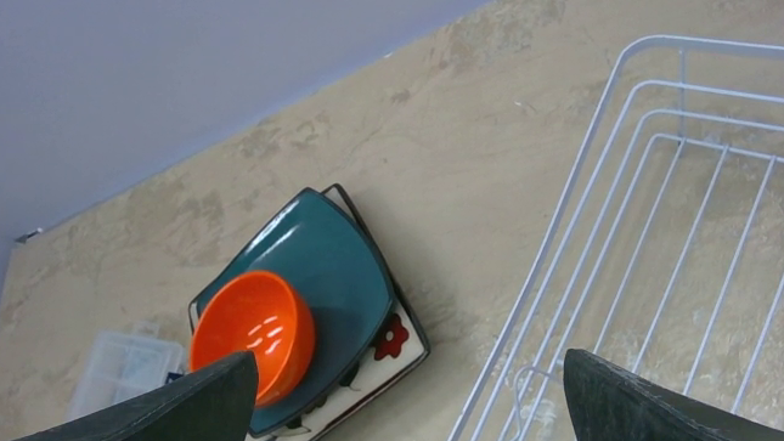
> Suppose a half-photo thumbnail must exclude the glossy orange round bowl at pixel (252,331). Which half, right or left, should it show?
right
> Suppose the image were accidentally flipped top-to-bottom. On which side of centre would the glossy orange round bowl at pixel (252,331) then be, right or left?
left
